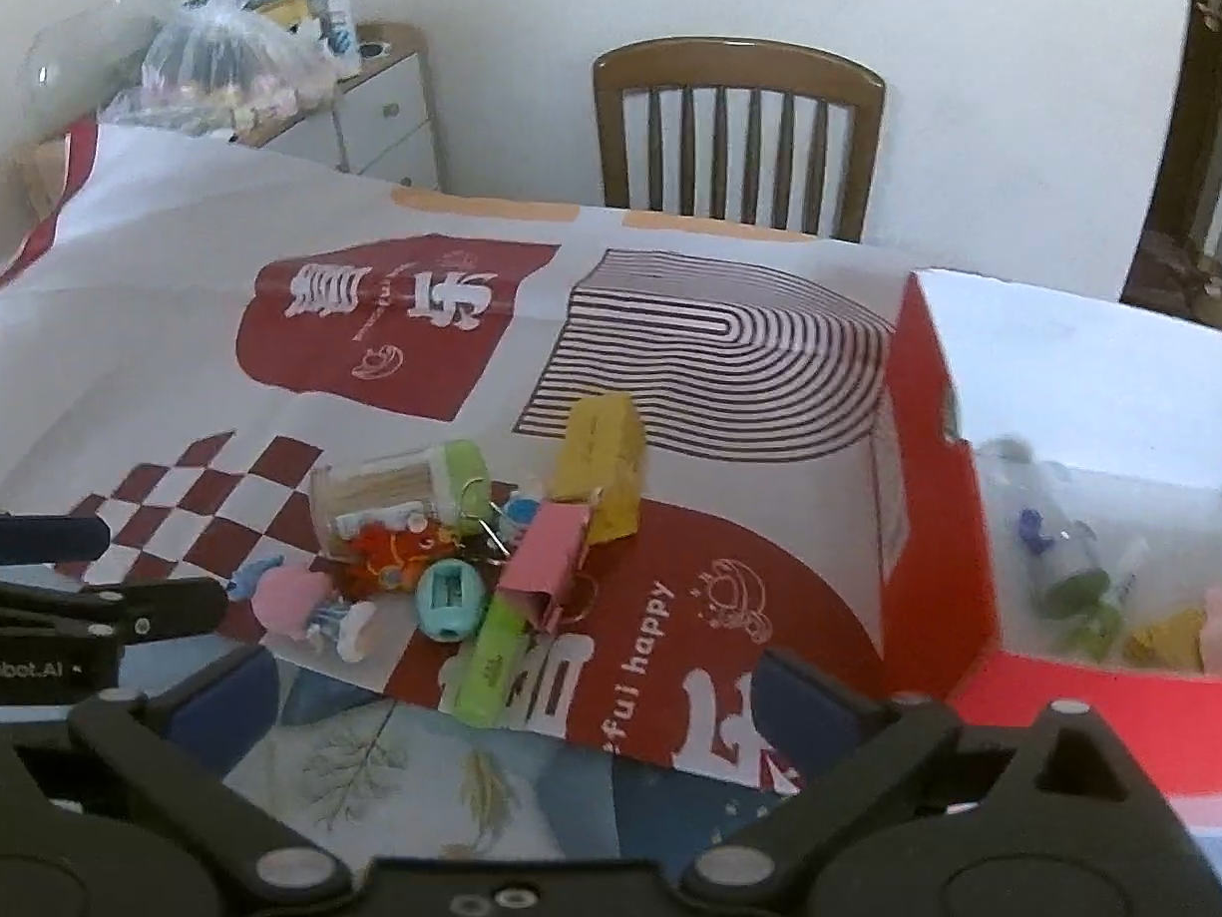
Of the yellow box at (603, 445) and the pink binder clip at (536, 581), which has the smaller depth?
the pink binder clip
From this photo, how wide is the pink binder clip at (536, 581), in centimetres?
2.8 centimetres
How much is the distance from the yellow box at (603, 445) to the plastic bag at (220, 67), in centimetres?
80.6 centimetres
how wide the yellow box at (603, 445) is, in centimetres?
4.1 centimetres
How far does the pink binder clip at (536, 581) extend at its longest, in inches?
2.0 inches
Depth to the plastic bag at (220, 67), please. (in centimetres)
79.9 centimetres
